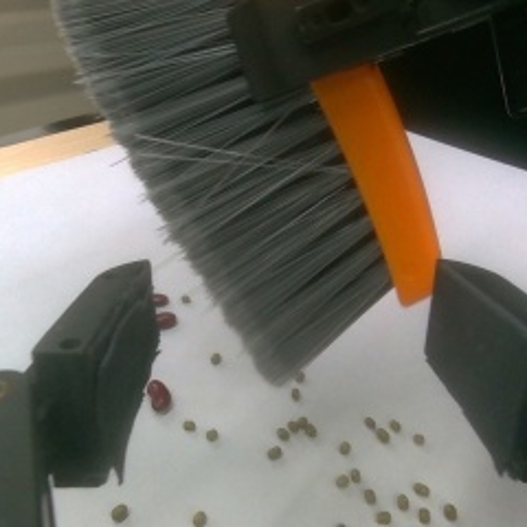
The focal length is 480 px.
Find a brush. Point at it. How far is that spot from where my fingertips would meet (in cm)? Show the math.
Where the fingertips would meet: at (286, 295), depth ≈ 11.4 cm
Brush: at (238, 159), depth ≈ 13.2 cm
Forward = object depth - fingertip depth = 13.2 - 11.4 = 1.8 cm
Right of the fingertips ≈ -1.2 cm
Down from the fingertips ≈ -3.6 cm
Straight-line distance = √(forward² + right² + down²) = √(1.8² + (-1.2)² + (-3.6)²) = 4.2 cm
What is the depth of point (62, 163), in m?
0.39
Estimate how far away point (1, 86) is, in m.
1.32
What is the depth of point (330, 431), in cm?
20.2
